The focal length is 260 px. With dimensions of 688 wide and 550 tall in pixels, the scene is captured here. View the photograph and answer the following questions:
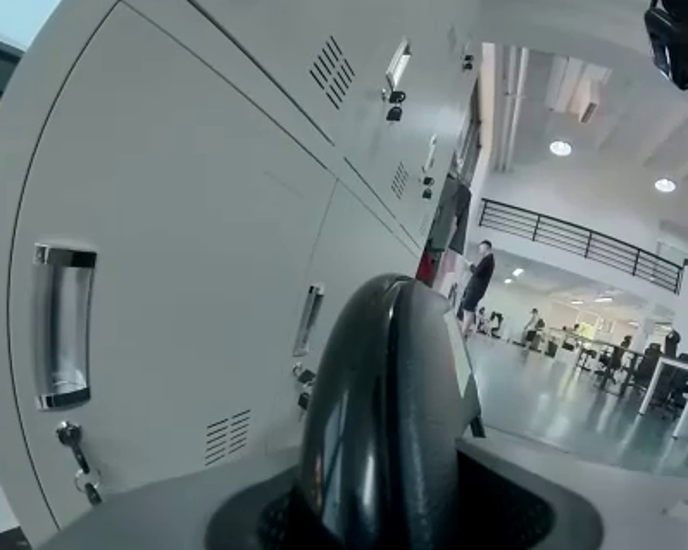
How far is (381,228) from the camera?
1.654 feet

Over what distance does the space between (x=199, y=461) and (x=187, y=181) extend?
0.887ft

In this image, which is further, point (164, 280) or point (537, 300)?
point (537, 300)

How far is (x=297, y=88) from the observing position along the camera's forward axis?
23.4 cm

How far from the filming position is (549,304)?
5308mm

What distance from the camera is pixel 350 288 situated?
45.9 centimetres

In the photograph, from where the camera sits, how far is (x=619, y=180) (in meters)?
4.382

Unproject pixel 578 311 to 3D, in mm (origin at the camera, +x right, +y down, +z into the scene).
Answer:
(5844, 766, 4880)

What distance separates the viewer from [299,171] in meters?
0.275

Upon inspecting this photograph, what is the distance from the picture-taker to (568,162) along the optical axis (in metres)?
5.147

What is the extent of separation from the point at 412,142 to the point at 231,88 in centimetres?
42.4

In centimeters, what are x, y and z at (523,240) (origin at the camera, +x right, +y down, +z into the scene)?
(469.8, -105.3, 592.7)

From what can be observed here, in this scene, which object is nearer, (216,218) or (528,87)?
(216,218)

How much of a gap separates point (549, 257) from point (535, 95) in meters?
3.988

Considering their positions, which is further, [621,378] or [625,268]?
[625,268]

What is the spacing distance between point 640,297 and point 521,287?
326.3cm

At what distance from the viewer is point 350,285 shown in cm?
45.2
